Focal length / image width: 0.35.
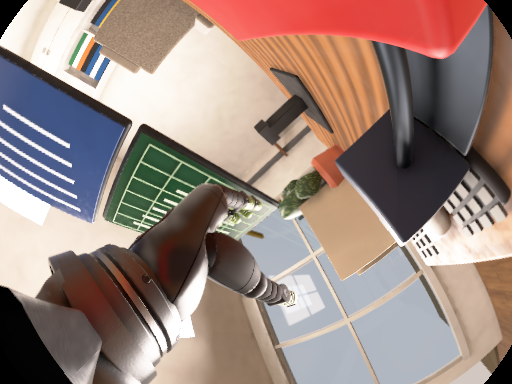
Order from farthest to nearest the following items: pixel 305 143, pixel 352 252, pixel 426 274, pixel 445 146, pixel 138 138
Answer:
1. pixel 305 143
2. pixel 426 274
3. pixel 352 252
4. pixel 138 138
5. pixel 445 146

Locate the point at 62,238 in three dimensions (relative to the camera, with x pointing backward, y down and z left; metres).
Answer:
(-1.093, 0.510, 2.124)

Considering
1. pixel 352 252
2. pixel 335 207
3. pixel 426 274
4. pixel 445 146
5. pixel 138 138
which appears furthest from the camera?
pixel 426 274

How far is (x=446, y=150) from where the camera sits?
0.11m

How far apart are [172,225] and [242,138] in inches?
131.16

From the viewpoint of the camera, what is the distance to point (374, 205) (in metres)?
0.16

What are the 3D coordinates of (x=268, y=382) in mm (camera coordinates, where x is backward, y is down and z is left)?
(-1571, 2811, -184)

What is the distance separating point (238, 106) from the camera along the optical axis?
2.78 m

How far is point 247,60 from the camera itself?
88.73 inches

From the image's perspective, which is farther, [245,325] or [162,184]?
[245,325]

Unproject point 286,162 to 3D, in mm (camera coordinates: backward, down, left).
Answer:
(-3171, -530, -548)

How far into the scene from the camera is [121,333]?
30 millimetres

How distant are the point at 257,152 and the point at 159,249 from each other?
361.6cm

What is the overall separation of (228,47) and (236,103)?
0.96m

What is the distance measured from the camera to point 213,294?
233.2cm

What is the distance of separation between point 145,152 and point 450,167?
75.8cm

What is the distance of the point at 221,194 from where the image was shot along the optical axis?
13.4cm

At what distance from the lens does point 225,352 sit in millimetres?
1676

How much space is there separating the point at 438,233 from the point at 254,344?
2939 mm

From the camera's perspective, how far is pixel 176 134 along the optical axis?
9.010 ft

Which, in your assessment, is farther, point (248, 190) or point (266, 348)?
point (266, 348)

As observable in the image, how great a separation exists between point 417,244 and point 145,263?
620 mm

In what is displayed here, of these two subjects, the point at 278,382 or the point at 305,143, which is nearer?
the point at 278,382
